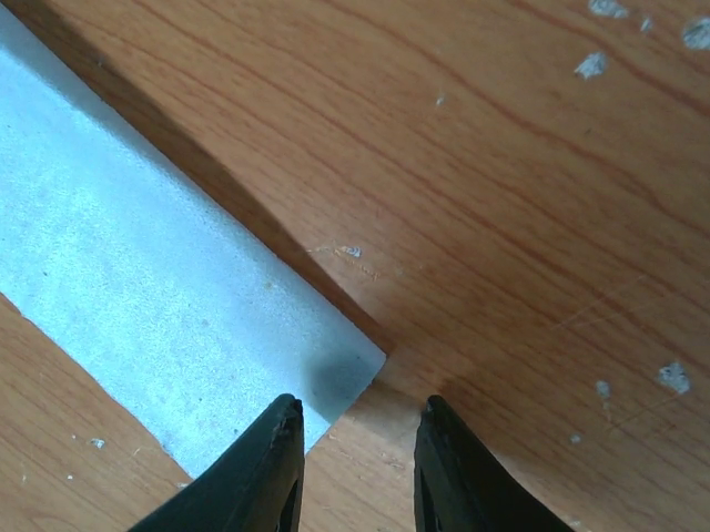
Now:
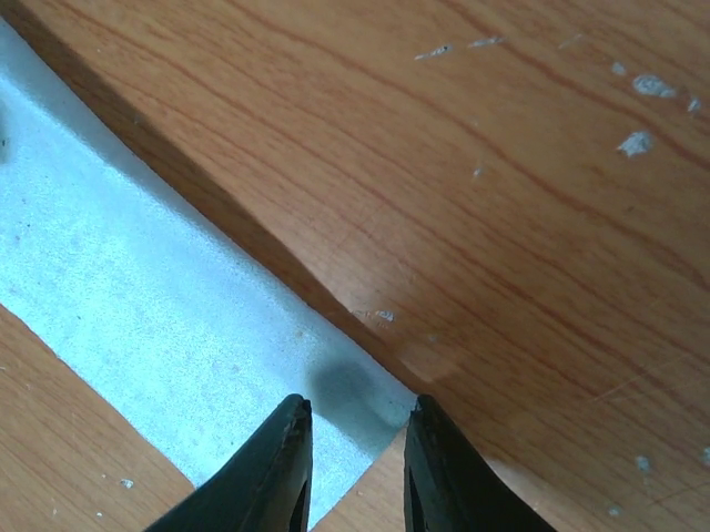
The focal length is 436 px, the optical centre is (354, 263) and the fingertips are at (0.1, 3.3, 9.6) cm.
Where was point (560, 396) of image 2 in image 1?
[524, 324]
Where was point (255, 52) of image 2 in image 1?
out of view
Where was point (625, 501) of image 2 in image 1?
[586, 427]
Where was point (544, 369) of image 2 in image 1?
[508, 298]
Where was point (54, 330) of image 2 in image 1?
[20, 288]
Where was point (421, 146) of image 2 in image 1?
[384, 77]
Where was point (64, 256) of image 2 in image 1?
[30, 210]
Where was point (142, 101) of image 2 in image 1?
[105, 41]
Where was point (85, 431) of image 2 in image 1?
[54, 391]
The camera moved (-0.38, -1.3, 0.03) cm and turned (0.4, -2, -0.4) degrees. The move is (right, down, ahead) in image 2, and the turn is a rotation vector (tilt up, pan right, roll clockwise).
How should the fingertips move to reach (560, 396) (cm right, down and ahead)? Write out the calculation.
Same point in image 1: (524, 324)
Lens distortion: small
With the camera's turn undone = (524, 324) rotated by (-0.4, 2, 0.4) degrees = (542, 329)
Disparity in y = 329 − 396 = -67 px
Pixels from centre = 329 − 263 = 66 px
Depth = (focal length × move down − pixels from centre × move ahead) ÷ disparity = (436 × (-1.3) − 66 × 0.03) ÷ (-67) = (-566.8 − 1.98) ÷ (-67) = -568.78 ÷ (-67) = 8.5 cm
Right of the camera = (x − centre x) × depth ÷ focal length = (560 − 354) × 8.5 ÷ 436 = 4.0 cm
Down from the camera = (y − centre y) × depth ÷ focal length = (396 − 263) × 8.5 ÷ 436 = 2.6 cm
Offset = (right, down, depth) − fingertips = (4.0, 2.6, 8.5) − (0.1, 3.3, 9.6) = (3.9, -0.7, -1.1) cm
Is that point where the fingertips would close? maybe
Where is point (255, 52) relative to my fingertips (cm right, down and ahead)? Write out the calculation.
Same point in image 1: out of view, so can't triangulate
Depth ≈ 9.1 cm
Right of the camera = (x − centre x) × depth ÷ focal length = (255 − 354) × 9.1 ÷ 436 = -2.1 cm
Down from the camera = (y − centre y) × depth ÷ focal length = (52 − 263) × 9.1 ÷ 436 = -4.4 cm
Offset = (right, down, depth) − fingertips = (-2.1, -4.4, 9.1) − (0.1, 3.3, 9.6) = (-2.2, -7.7, -0.5) cm
Is that point where the fingertips would close? no
